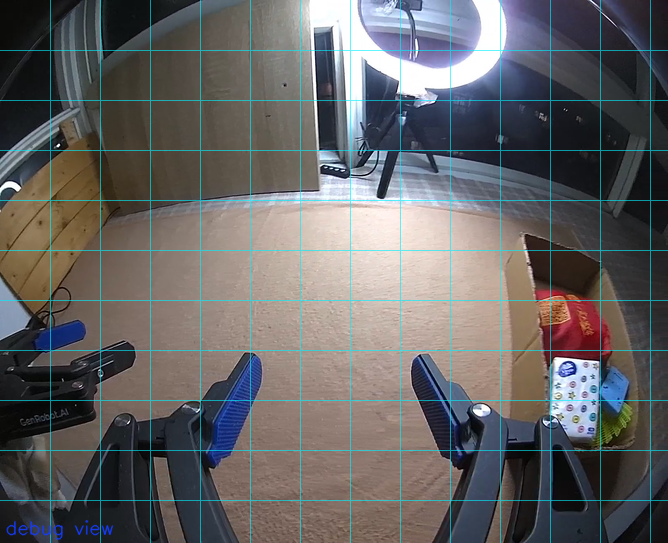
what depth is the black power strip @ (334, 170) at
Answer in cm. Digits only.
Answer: 48.0
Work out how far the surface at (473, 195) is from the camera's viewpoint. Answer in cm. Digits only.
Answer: 43.0
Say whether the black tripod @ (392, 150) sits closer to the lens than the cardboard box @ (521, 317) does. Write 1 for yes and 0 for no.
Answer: 0
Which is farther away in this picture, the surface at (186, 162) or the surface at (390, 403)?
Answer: surface at (186, 162)
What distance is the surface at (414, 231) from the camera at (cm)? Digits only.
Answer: 35.4
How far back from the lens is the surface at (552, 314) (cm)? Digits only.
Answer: 19.1
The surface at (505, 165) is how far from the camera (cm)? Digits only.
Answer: 50.1
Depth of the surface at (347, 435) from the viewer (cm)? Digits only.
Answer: 19.3
